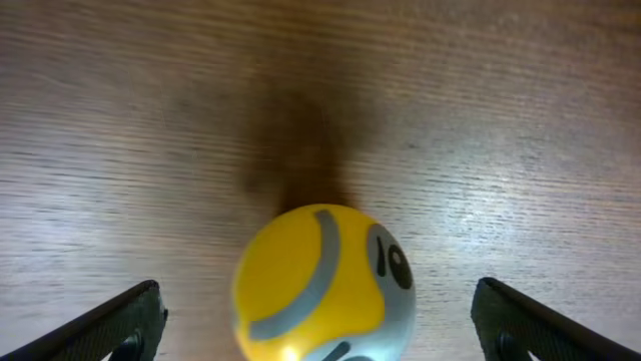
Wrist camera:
Work out how far pixel column 568, row 22 is from the camera's viewpoint. No need to be exact.
10 cm

Work out whether pixel column 28, row 78 or pixel column 53, row 335 is the more distant one.
Pixel column 28, row 78

What's the z-distance of pixel column 93, row 123 from the camera? No need to be exact.
10 cm

Distance of pixel column 286, row 98 from the lens? No need to be exact.
11 cm

